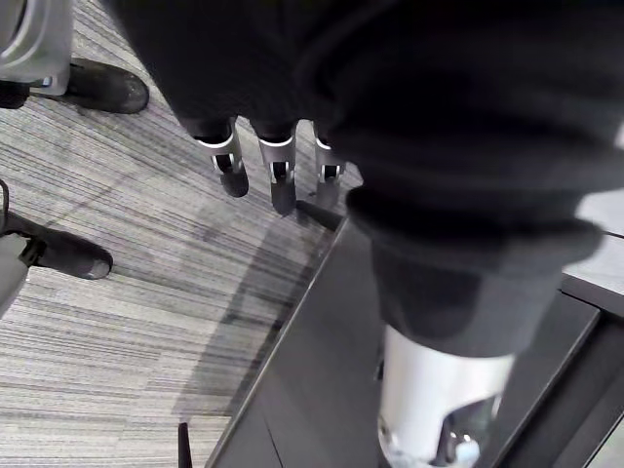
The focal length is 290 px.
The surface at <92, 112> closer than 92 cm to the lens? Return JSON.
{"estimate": true}
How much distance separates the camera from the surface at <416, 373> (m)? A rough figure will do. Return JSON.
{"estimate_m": 0.07}
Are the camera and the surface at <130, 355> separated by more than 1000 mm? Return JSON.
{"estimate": false}
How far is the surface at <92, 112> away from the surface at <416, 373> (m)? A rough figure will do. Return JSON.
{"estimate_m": 0.60}
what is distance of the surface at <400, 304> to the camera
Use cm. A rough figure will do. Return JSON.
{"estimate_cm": 7}
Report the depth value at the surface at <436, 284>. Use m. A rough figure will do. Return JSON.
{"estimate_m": 0.06}
